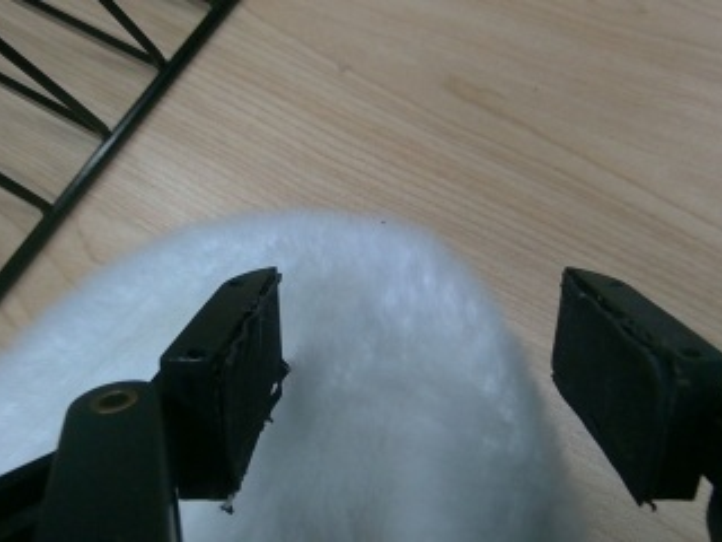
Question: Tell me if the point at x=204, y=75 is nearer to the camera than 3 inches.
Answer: no

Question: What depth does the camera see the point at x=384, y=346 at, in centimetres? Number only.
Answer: 14.0

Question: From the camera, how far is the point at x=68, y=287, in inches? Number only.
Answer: 6.1

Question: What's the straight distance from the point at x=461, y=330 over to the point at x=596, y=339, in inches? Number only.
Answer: 2.3

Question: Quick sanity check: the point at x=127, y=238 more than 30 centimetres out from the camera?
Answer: no

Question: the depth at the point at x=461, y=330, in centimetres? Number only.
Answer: 14.0

